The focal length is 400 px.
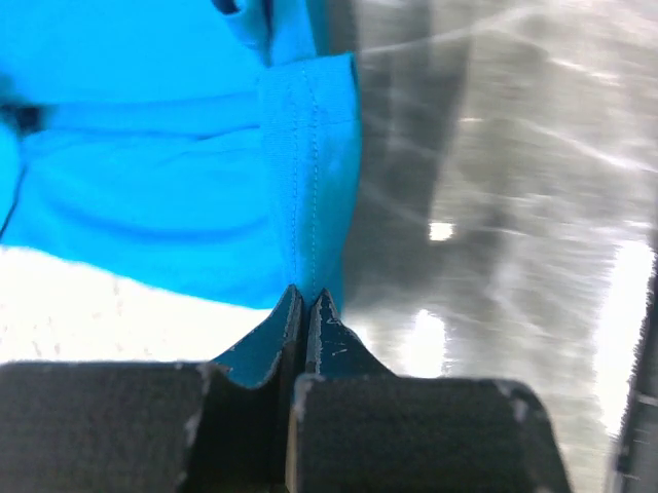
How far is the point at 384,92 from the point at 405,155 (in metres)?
0.03

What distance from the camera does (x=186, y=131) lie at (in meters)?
0.24

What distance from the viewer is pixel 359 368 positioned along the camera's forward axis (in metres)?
0.08

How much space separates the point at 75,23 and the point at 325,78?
240 millimetres

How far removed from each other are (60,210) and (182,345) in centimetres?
14.7

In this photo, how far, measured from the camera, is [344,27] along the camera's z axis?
0.19m

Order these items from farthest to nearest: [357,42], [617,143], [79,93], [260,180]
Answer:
[79,93], [260,180], [357,42], [617,143]

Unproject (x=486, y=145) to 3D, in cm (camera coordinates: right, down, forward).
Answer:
(6.6, -4.3, 16.7)

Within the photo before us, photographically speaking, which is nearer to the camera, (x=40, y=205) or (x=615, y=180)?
(x=615, y=180)

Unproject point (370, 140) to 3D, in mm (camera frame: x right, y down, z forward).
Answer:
(20, -52, 191)

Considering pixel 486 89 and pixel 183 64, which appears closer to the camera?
pixel 486 89

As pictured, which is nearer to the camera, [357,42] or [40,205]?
[357,42]

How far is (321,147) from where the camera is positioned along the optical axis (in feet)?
0.42

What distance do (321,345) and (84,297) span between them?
30.4 centimetres

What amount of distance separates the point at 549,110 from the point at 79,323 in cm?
36.0

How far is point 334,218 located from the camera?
5.32 inches

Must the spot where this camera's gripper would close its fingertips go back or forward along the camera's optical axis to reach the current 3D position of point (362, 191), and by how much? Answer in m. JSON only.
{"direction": "forward", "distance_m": 0.047}

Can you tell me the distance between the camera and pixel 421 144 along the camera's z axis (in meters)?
0.18

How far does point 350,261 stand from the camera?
204mm

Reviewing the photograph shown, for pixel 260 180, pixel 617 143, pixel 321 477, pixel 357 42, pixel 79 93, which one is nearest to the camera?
pixel 321 477

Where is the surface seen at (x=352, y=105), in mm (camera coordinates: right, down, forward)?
(8, -45, 125)

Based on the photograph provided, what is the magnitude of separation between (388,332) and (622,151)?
0.401ft

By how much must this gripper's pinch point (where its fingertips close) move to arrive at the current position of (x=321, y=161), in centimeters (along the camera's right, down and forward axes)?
(0.4, -4.6, -1.9)

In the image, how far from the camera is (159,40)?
0.776ft

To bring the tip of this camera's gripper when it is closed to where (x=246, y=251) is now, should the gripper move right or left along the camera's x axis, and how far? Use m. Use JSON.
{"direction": "left", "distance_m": 0.040}

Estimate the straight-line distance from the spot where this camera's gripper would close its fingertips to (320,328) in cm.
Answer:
4.9

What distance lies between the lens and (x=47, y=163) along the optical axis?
304 mm
